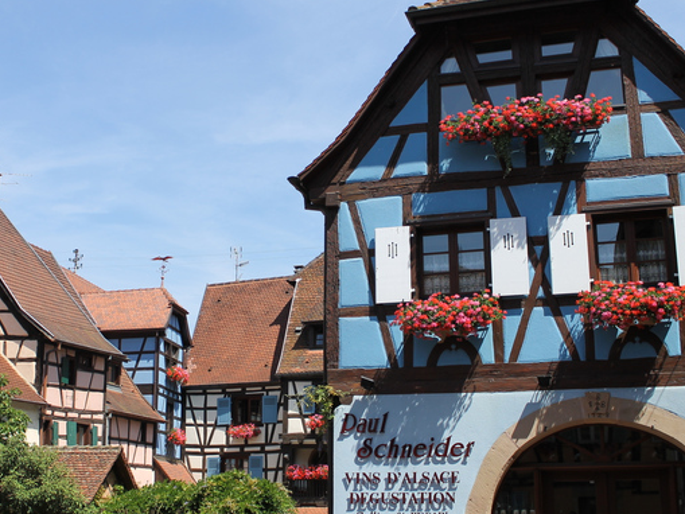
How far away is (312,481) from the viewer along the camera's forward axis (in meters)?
31.4

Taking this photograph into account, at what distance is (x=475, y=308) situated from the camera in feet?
41.1

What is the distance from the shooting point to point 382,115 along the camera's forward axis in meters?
14.1

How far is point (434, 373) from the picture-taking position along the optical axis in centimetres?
1308

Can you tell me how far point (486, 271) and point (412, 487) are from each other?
119 inches

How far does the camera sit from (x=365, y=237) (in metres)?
13.8

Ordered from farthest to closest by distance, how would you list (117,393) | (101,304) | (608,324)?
1. (101,304)
2. (117,393)
3. (608,324)

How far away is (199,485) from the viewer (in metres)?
19.5

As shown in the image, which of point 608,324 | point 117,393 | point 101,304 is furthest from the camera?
point 101,304

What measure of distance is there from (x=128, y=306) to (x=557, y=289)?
26.1 meters

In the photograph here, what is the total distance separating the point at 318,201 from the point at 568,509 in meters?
5.38

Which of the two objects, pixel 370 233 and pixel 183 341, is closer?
pixel 370 233

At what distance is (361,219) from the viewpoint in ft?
45.4

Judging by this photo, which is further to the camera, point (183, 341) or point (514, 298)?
point (183, 341)

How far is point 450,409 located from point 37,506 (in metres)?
10.3

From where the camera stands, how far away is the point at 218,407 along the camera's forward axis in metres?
35.0

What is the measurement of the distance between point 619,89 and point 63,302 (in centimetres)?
2080

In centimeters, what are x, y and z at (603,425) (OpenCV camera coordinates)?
(334, 217, 1282)

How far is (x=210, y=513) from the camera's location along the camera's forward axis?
61.3 feet

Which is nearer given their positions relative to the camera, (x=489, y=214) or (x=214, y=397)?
(x=489, y=214)

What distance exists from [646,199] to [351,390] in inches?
180

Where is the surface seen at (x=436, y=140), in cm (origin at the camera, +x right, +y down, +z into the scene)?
(131, -162, 1387)

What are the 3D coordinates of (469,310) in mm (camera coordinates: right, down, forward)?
(1588, 672, 12507)
